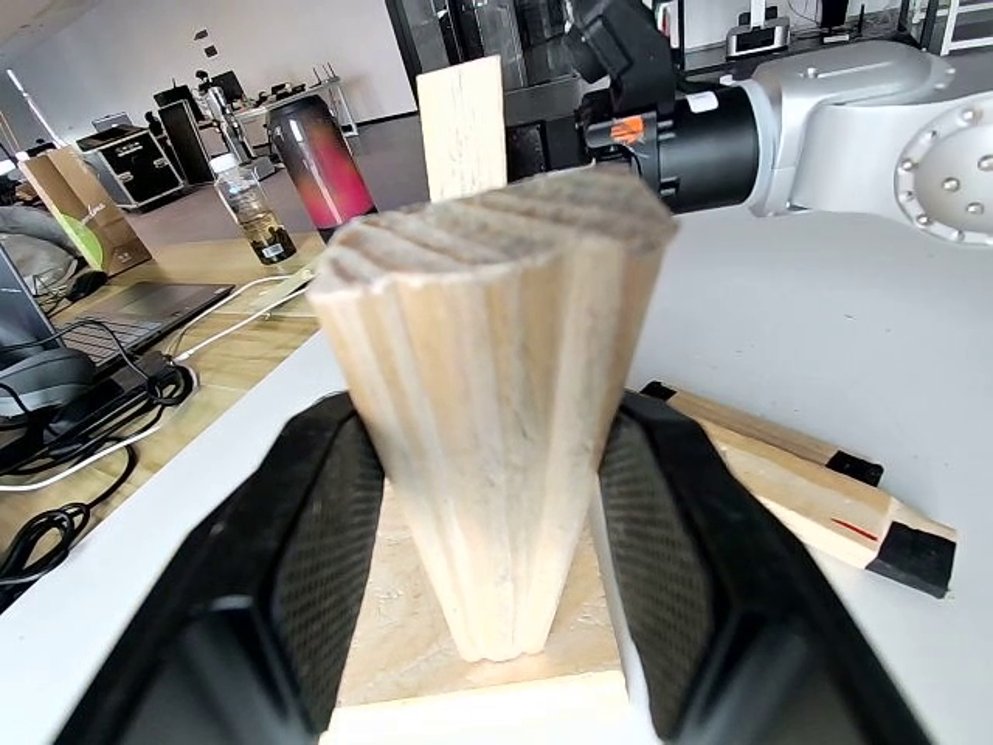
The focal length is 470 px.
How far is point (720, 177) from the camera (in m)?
0.212
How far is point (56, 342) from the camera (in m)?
0.548
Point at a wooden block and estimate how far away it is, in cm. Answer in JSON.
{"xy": [481, 317], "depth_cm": 6.4}
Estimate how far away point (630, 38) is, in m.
0.198
